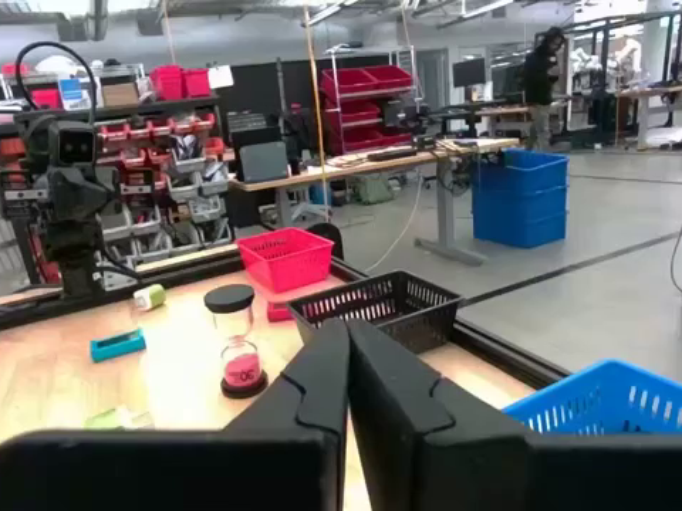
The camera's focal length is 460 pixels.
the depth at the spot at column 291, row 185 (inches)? 87.3 inches.
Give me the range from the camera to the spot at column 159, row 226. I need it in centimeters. It's roughly 213.7 centimeters from the lens.
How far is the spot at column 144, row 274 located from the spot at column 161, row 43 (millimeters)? Close to 4042 millimeters.
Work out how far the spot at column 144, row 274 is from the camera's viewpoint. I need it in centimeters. Its depth is about 73.9 centimeters.
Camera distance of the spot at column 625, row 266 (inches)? The spot at column 625, row 266 sits about 100.6 inches away.
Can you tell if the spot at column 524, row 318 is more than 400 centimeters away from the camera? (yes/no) No.
